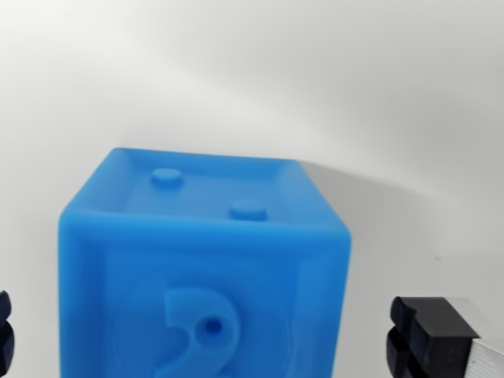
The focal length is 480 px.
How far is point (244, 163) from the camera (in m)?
0.135
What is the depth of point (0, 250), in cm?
14.5
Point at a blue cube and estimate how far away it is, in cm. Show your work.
Location: (204, 262)
Opposite edges: (59, 277), (345, 277)
Apparent span = 345 - 59 = 286 px
Real span: about 5.5 cm
Distance = focal length * real span / apparent span = 480 * 5.5 / 286 = 9.2 cm
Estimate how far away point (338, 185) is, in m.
0.141
